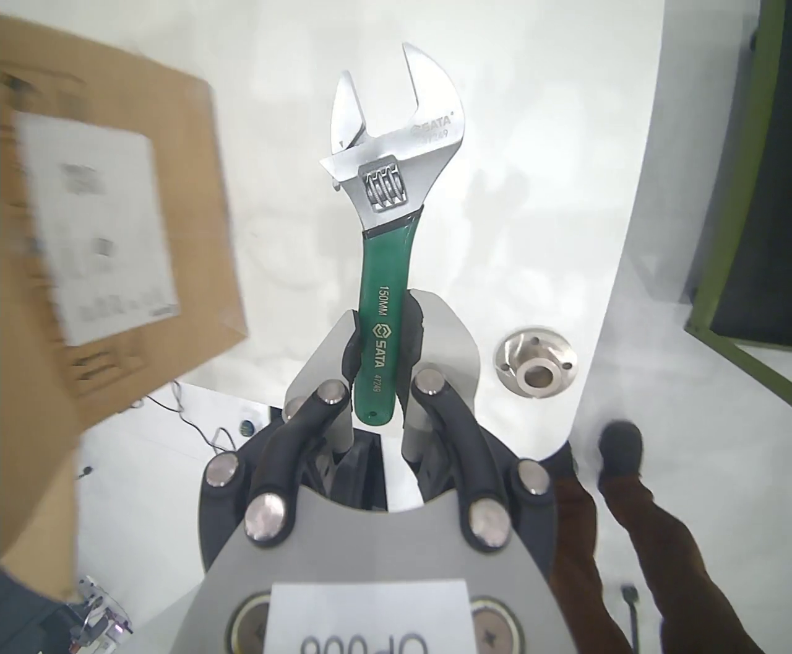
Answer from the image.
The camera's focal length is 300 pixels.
What width must the gripper clear to close on the round metal flange? A rough figure will do. Tell me briefly. I'd put it at 59 mm.
how far away is the box from the camera in this shot
A rough figure will do. Tell me briefly. Roughly 172 mm.
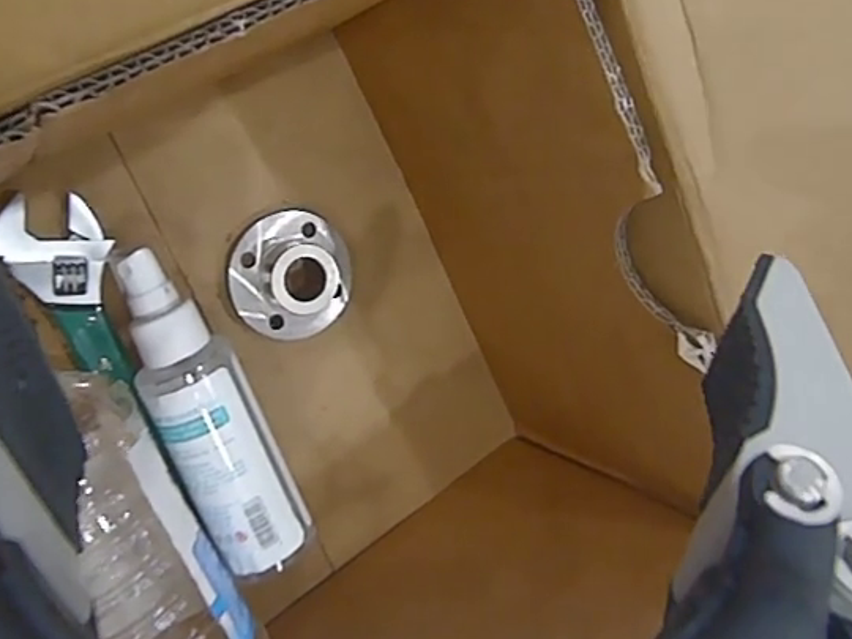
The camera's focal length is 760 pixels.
how far away is the spray bottle from the camera in this shot
A rough figure will do. Tell me briefly. Roughly 282 mm.
